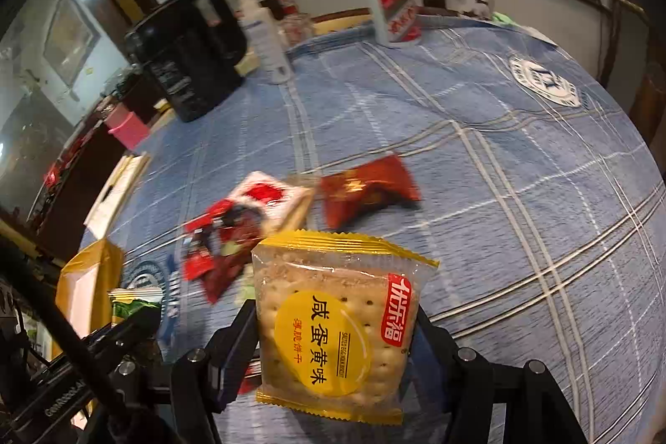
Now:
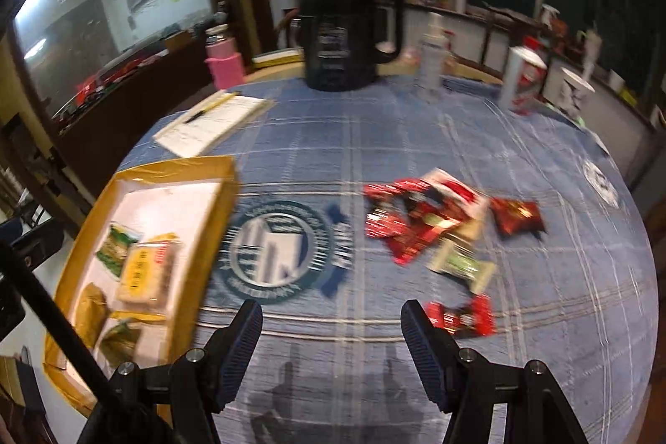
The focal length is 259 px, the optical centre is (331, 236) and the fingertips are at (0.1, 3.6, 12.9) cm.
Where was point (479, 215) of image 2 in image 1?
[284, 218]
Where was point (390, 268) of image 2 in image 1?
[204, 310]
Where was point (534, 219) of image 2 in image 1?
[382, 187]
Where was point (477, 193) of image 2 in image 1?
[292, 185]
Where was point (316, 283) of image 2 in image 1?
[159, 335]
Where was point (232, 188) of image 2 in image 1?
[109, 265]
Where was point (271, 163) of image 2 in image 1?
[141, 225]
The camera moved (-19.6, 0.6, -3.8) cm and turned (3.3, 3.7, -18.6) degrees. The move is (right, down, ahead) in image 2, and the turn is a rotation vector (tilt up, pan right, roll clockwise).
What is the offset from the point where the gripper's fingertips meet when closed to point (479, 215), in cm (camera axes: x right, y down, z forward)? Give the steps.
In image 1: (284, 218)
Lens distortion: too large to triangulate
Depth by eye ≈ 24.1 cm
Right of the camera ≈ 15.7 cm
Down from the camera ≈ -2.2 cm
From the fingertips = (right, down, depth) − fingertips = (15.7, -2.2, 24.1) − (0.1, 3.6, 12.9) = (15.6, -5.8, 11.2) cm
Would the fingertips close on that exact spot? no
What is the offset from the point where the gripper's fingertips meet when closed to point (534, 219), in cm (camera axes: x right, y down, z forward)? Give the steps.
In image 1: (382, 187)
Lens distortion: too large to triangulate
Depth by eye ≈ 22.0 cm
Right of the camera ≈ 22.4 cm
Down from the camera ≈ -2.0 cm
From the fingertips = (right, down, depth) − fingertips = (22.4, -2.0, 22.0) − (0.1, 3.6, 12.9) = (22.3, -5.6, 9.1) cm
Would the fingertips close on that exact spot? no
